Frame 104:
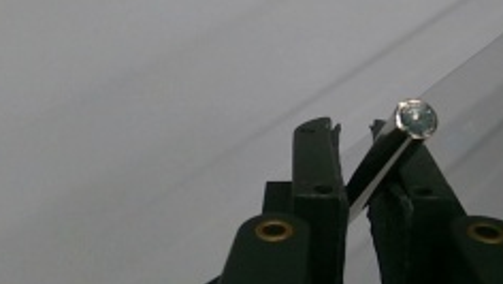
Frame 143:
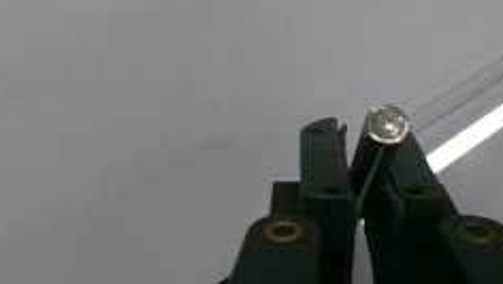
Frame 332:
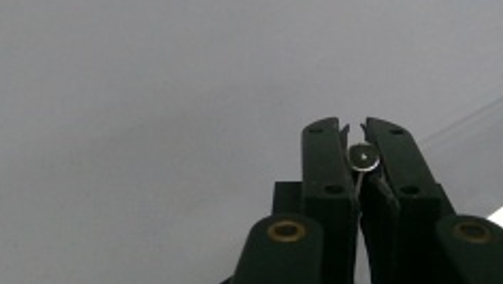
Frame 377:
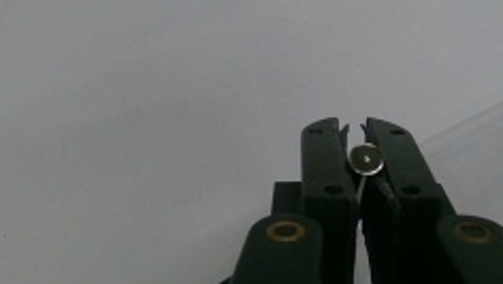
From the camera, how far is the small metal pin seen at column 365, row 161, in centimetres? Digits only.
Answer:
9.1
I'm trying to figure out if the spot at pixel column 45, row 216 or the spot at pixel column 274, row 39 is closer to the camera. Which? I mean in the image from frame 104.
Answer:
spot at pixel column 45, row 216
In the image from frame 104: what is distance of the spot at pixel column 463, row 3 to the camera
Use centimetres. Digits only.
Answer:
27.1
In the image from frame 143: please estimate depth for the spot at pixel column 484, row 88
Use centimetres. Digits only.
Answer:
14.2
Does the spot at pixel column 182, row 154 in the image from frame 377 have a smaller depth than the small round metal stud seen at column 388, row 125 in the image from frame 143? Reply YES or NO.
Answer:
NO
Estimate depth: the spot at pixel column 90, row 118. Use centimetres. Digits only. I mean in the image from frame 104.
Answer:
23.7
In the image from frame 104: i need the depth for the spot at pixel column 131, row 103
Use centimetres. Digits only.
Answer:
24.1
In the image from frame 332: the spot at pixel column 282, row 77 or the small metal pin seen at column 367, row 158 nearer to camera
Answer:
small metal pin seen at column 367, row 158
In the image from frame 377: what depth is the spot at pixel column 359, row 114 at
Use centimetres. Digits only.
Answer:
15.1
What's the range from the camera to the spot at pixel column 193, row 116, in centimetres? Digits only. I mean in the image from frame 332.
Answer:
15.8
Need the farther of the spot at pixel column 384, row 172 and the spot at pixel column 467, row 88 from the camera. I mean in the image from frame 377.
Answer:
spot at pixel column 467, row 88
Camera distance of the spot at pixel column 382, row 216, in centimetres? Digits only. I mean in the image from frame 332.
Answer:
8.2
